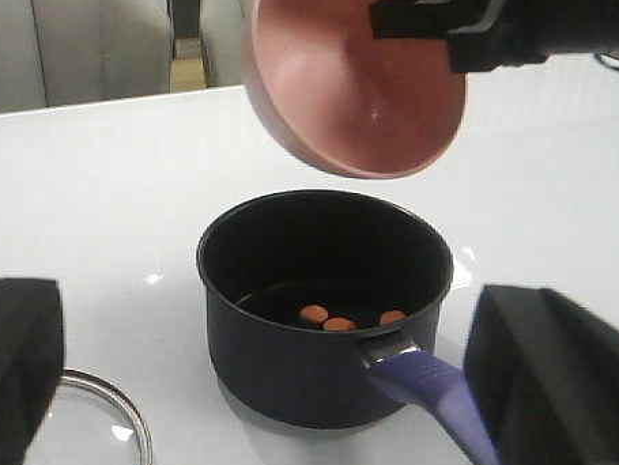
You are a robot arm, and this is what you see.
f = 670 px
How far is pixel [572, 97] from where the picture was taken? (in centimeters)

96.5 centimeters

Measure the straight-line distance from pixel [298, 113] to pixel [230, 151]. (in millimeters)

420 millimeters

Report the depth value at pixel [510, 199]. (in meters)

0.703 meters

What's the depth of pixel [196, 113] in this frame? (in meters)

0.877 meters

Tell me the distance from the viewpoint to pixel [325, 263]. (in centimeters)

54.6 centimeters

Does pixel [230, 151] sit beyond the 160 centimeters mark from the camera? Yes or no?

no

